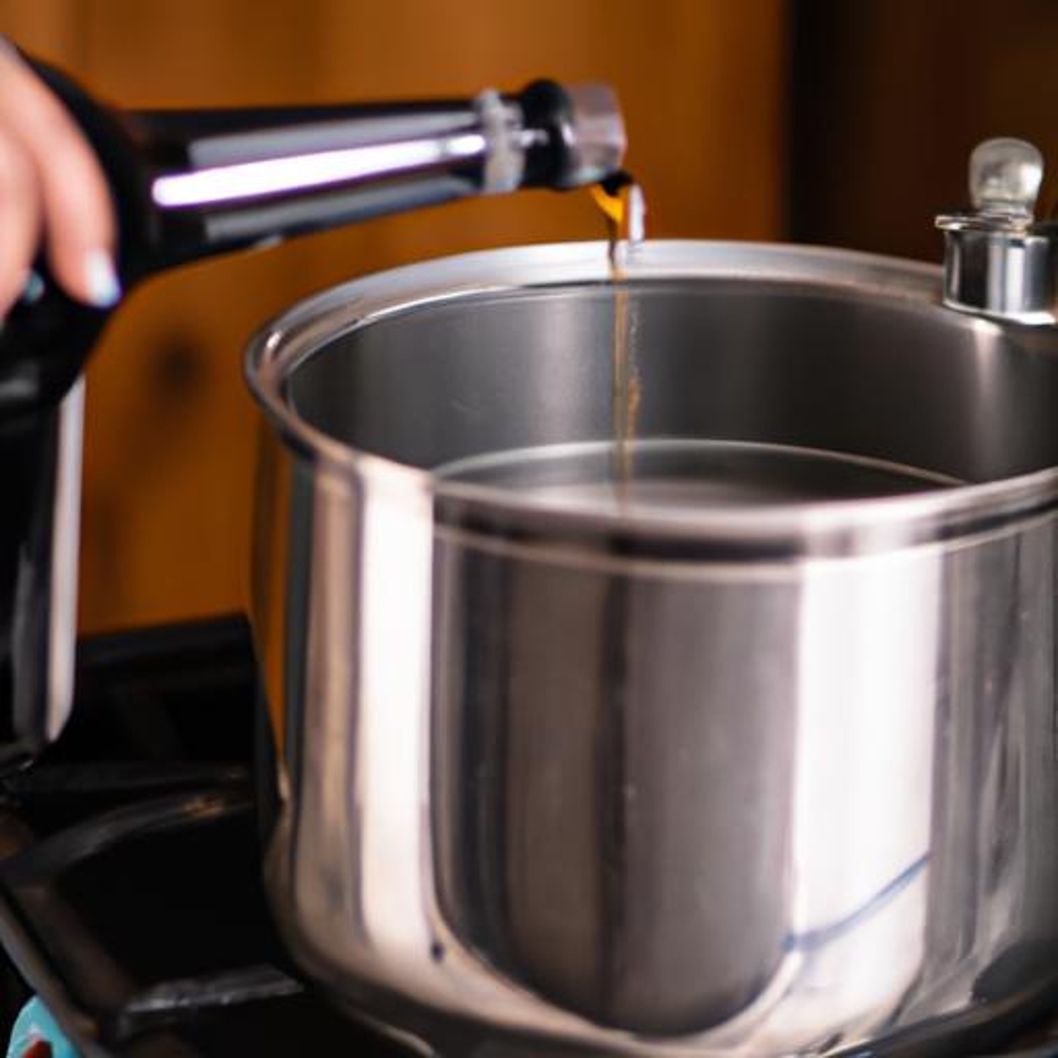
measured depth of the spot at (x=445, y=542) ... 584 mm
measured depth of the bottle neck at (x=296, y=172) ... 618 mm
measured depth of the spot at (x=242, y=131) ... 616 mm
